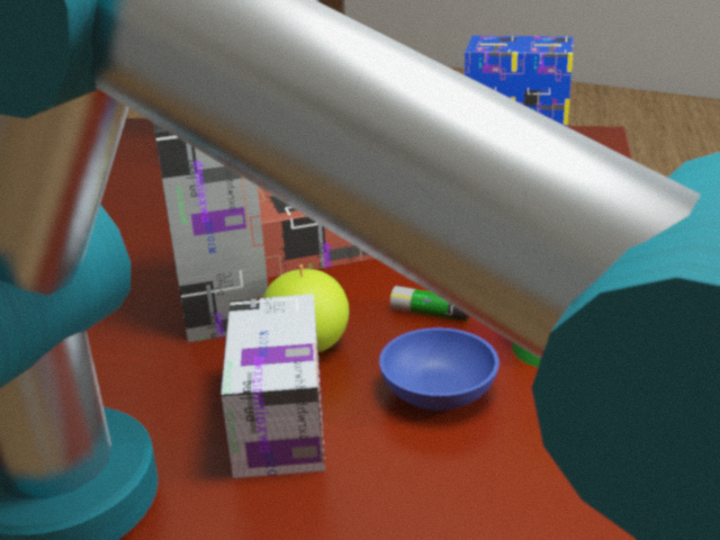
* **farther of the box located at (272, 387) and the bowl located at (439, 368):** The bowl
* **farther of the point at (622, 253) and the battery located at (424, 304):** The battery located at (424, 304)
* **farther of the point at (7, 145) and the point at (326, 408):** The point at (326, 408)
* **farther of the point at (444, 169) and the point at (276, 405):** The point at (276, 405)
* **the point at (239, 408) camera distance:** 60.2 centimetres
